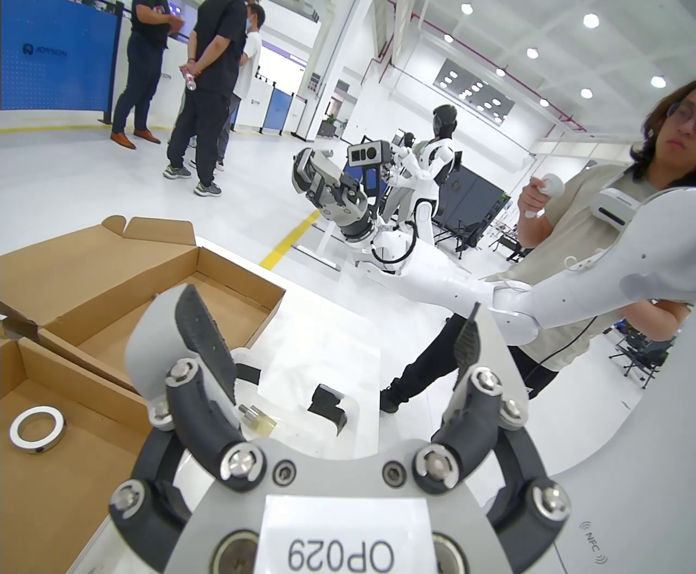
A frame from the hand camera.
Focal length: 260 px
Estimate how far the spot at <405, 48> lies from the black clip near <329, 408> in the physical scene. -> Approximately 7.7m
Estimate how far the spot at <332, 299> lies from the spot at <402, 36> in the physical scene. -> Approximately 6.6m
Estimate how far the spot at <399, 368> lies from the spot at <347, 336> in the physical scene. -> Approximately 1.2m
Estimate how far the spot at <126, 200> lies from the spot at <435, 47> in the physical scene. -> Approximately 6.9m
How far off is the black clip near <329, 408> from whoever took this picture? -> Approximately 0.4m
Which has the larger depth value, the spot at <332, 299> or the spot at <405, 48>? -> The spot at <405, 48>
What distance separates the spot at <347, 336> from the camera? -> Approximately 0.6m
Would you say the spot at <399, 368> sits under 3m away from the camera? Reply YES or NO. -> YES
